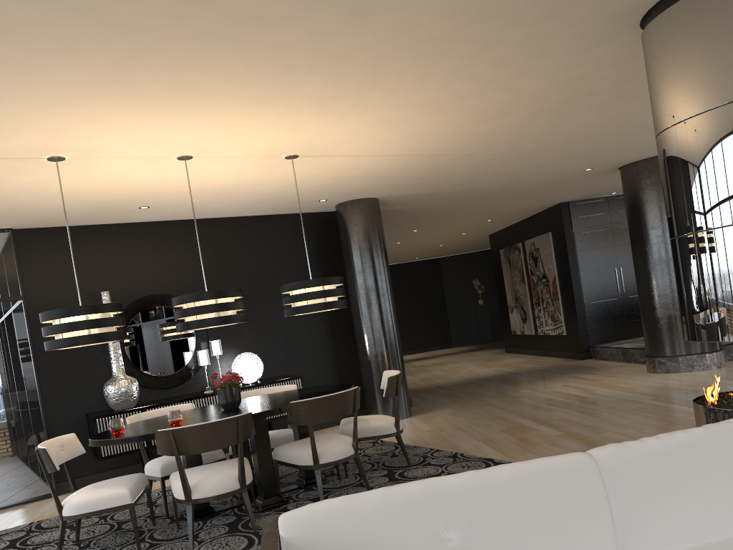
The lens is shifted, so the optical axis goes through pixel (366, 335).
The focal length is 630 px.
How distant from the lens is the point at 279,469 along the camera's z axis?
5.96 m

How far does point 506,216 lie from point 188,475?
8839 mm

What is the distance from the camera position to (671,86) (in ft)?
11.1

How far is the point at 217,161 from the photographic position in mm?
5106

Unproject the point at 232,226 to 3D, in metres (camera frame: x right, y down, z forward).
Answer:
(-1.60, -1.29, 7.51)

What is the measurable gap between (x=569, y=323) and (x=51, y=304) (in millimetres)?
8300

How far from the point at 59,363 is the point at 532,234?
877 centimetres

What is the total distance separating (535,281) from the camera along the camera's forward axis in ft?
40.3

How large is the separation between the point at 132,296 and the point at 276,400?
2.83 meters

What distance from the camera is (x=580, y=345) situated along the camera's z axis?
10.9 metres

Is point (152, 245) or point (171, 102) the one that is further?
point (152, 245)

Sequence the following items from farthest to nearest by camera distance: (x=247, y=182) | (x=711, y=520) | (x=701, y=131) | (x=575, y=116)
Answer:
(x=247, y=182) → (x=575, y=116) → (x=701, y=131) → (x=711, y=520)

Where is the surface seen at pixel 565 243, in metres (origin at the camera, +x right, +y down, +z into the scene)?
(3.42, -1.58, 10.86)

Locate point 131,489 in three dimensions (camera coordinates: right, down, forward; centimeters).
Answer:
(-157, 103, 421)

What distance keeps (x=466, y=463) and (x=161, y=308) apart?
388cm

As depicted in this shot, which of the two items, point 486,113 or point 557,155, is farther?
point 557,155

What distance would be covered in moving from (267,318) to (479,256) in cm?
1219

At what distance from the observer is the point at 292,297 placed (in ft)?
16.8

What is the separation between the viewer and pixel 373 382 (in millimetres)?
7736

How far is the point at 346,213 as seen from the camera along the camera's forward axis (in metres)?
7.68

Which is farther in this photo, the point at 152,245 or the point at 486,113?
the point at 152,245

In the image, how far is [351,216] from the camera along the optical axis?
301 inches

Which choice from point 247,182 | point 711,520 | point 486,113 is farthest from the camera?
point 247,182
